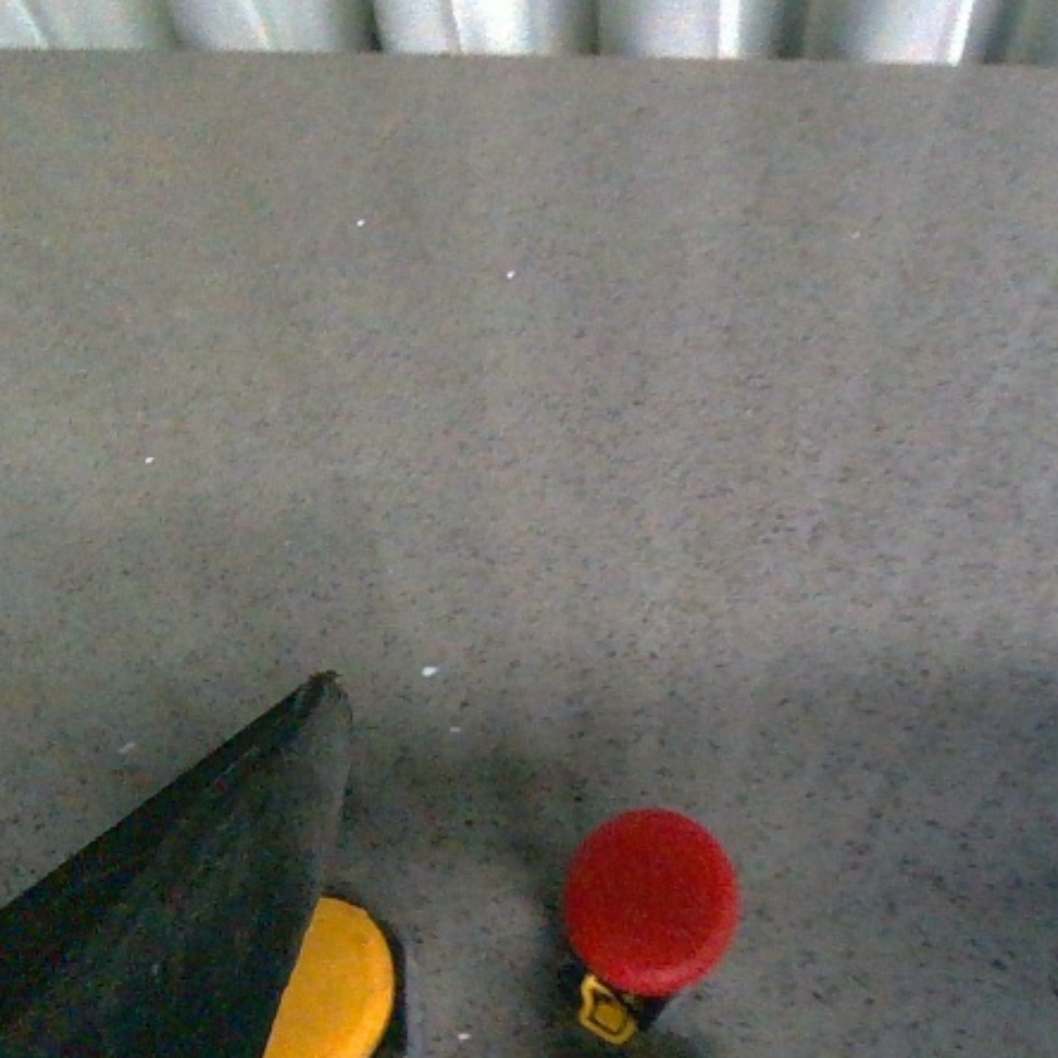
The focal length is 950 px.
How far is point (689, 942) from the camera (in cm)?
19.4
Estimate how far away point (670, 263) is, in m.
0.45
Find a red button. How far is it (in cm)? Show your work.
Location: (651, 897)
Edges: (586, 838), (714, 966)
Span in the image = √((714 − 586)² + (966 − 838)²) = 181 px
Real span ≈ 3.7 cm
Depth = focal length × real span / span in the image = 950 × 3.7 / 181 = 19.4 cm
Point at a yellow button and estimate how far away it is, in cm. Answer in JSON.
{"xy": [337, 987], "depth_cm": 19.1}
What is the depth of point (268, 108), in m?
0.52
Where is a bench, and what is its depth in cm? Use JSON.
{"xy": [785, 356], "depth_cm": 41.3}
